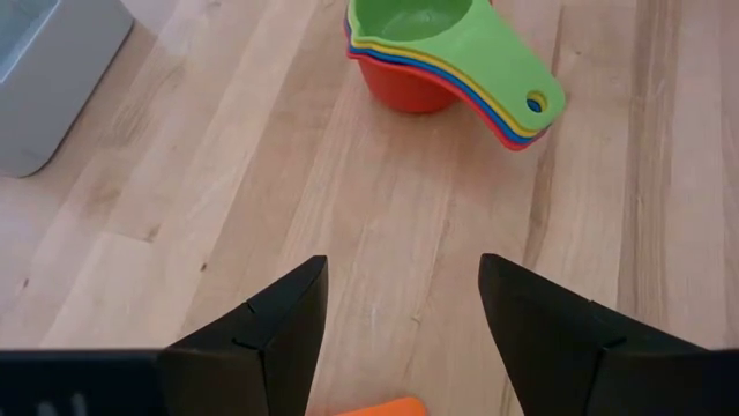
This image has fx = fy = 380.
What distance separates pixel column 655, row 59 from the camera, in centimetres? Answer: 23.5 centimetres
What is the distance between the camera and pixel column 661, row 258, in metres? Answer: 0.192 metres
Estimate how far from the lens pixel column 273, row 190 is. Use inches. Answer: 9.9 inches
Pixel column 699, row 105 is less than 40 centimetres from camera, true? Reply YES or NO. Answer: YES
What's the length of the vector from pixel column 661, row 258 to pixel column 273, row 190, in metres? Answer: 0.227 metres
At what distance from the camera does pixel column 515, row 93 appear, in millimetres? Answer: 182 millimetres
